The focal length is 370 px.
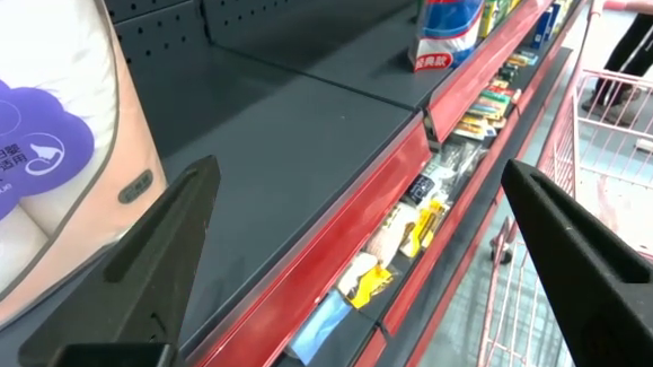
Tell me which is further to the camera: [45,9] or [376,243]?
[376,243]

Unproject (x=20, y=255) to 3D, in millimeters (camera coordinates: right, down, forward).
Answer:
(-159, 38, 195)

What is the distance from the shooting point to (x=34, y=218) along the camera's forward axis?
0.632 feet

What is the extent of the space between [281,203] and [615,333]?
20.7cm

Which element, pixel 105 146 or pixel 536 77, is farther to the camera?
pixel 536 77

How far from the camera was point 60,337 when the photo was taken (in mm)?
68

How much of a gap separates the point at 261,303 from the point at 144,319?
143 mm

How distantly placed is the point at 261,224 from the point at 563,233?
0.186 m

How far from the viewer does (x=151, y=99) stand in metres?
0.375

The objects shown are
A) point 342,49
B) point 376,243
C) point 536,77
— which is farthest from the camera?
point 536,77

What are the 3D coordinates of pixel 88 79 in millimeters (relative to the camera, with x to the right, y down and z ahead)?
(-118, -51, 186)

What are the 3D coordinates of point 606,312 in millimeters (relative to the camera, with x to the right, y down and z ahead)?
(61, 28, 77)

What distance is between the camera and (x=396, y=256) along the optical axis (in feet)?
2.292

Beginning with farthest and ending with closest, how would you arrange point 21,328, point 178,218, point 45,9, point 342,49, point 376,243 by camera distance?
1. point 376,243
2. point 342,49
3. point 21,328
4. point 45,9
5. point 178,218

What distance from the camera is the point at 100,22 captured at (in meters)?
0.186

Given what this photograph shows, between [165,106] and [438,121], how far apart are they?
0.878ft

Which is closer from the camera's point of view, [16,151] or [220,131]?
[16,151]

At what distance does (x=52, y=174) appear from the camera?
189mm

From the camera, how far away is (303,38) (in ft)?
1.574

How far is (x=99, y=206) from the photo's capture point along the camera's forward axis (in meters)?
0.218

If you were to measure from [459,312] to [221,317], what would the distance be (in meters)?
1.087

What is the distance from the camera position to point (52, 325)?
70 millimetres

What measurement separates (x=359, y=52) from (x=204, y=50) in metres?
0.191
